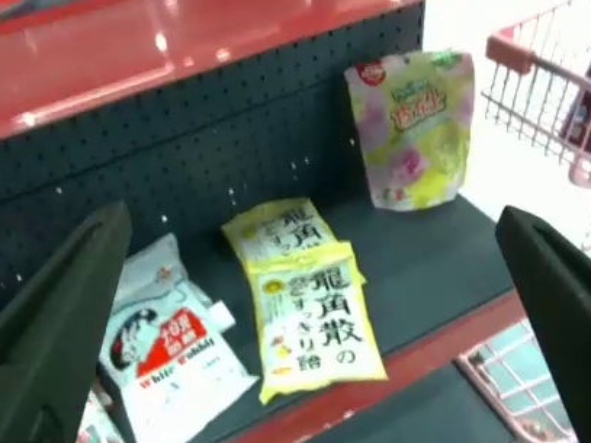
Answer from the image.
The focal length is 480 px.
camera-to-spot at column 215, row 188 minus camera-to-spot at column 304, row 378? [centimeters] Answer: 16.8 centimeters
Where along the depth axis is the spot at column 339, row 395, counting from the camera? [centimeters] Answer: 48.9 centimeters
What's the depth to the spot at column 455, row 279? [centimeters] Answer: 58.0 centimeters
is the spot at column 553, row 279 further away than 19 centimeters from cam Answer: no
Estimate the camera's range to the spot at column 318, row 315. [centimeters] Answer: 53.1 centimeters
